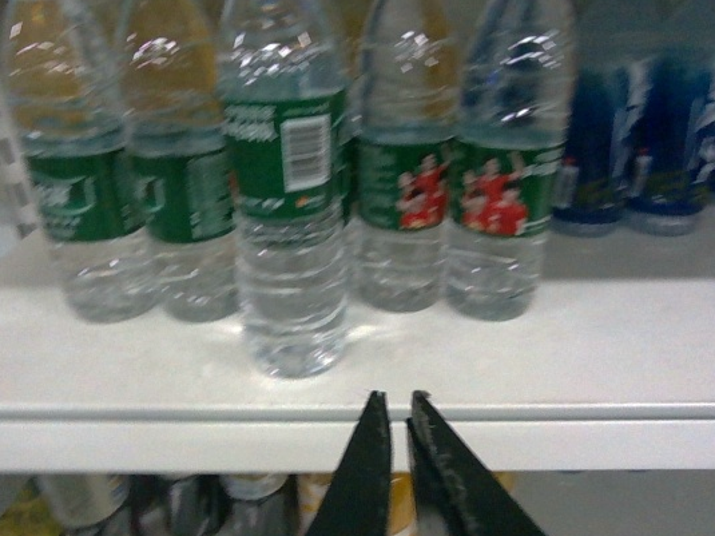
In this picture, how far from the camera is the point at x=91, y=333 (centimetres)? Estimated at 34.6 centimetres.
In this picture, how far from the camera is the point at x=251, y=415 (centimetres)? Estimated at 28.7 centimetres.
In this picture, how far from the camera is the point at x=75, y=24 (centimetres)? Estimated at 29.0 centimetres.
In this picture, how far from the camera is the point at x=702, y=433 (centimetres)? Estimated at 28.8 centimetres.
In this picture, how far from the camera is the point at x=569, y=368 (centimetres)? Estimated at 31.9 centimetres.
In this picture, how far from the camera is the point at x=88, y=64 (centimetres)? Estimated at 29.6 centimetres.
